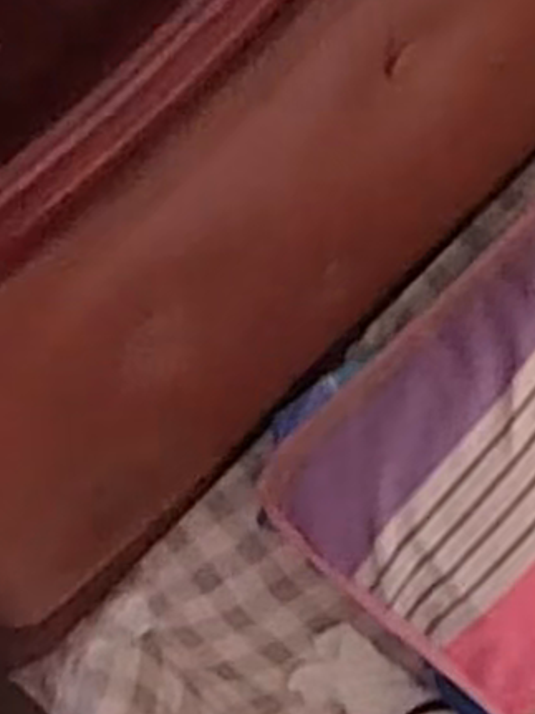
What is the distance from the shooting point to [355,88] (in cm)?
56.5

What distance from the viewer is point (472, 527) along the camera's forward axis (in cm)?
67.1

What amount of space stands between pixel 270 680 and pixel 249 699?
1.9 centimetres

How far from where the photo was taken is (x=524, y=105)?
2.174ft

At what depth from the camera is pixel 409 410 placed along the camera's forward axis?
68.1cm

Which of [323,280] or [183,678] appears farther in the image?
[183,678]

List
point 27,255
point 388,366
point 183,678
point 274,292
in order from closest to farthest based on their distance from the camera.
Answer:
point 27,255 → point 274,292 → point 388,366 → point 183,678

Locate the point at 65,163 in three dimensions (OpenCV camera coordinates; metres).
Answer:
(-0.075, -0.072, 0.498)

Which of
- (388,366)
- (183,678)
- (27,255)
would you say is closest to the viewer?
(27,255)

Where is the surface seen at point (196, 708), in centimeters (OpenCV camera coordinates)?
(-4.4, 21.6, 79.0)

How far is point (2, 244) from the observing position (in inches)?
19.76

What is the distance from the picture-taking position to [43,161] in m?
0.494

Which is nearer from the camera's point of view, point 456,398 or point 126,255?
point 126,255

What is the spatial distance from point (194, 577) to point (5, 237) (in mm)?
341

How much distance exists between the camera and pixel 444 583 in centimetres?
68.5

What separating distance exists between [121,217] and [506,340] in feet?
0.789

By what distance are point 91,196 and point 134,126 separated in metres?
0.032

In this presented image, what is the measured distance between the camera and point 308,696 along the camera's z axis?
0.788m

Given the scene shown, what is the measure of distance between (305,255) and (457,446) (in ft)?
0.445

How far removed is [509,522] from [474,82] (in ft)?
0.741

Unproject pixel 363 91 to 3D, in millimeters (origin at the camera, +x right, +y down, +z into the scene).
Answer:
(42, -116, 569)

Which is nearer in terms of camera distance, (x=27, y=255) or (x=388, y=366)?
(x=27, y=255)

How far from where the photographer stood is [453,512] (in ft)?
2.202
